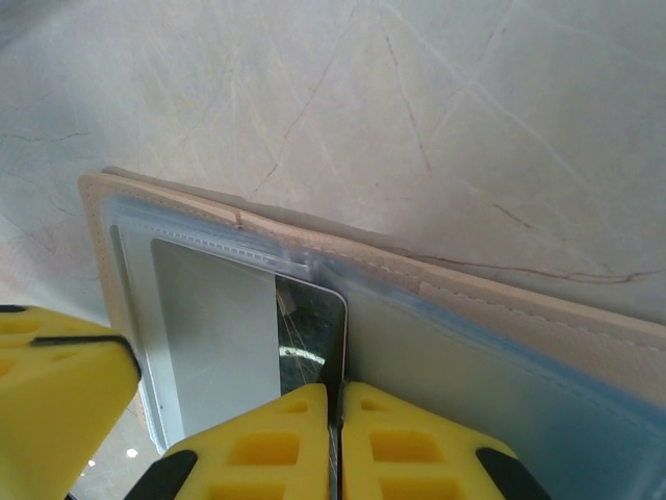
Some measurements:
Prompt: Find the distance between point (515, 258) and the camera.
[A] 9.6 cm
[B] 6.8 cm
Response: B

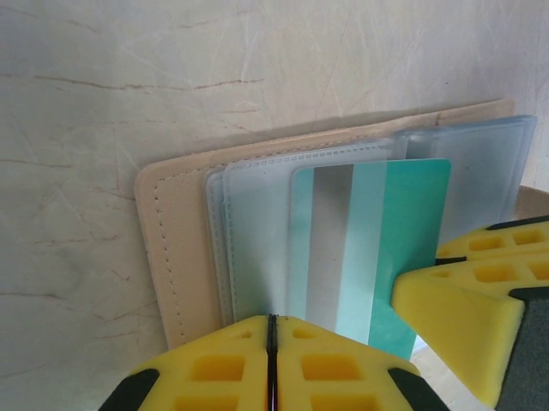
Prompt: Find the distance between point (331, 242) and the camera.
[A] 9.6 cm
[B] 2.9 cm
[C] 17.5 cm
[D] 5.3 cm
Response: A

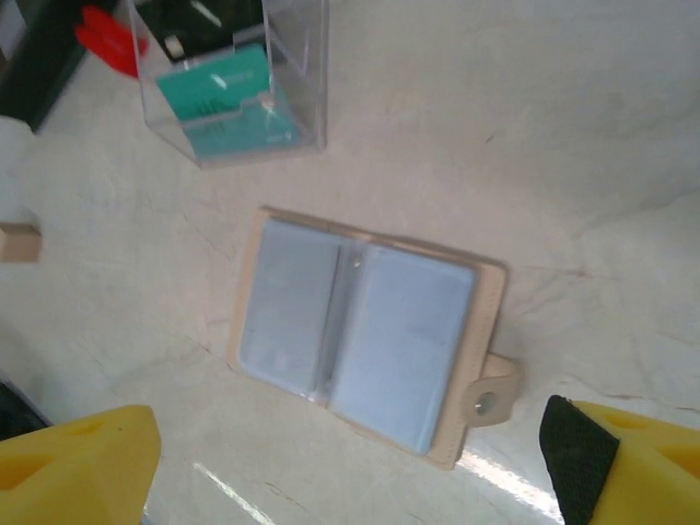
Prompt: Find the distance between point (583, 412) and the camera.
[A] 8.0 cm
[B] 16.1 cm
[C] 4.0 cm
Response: A

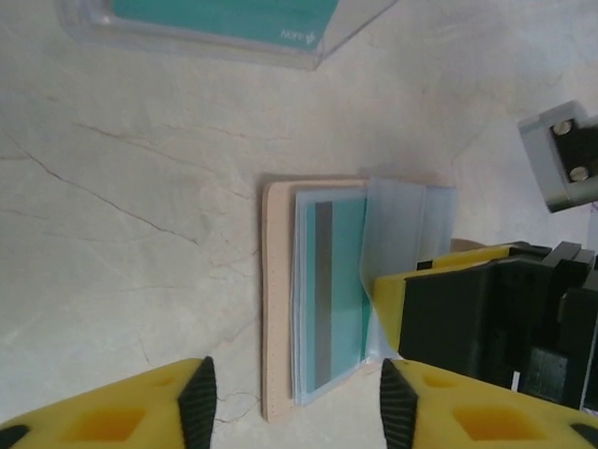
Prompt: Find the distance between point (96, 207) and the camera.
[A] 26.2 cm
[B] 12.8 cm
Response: B

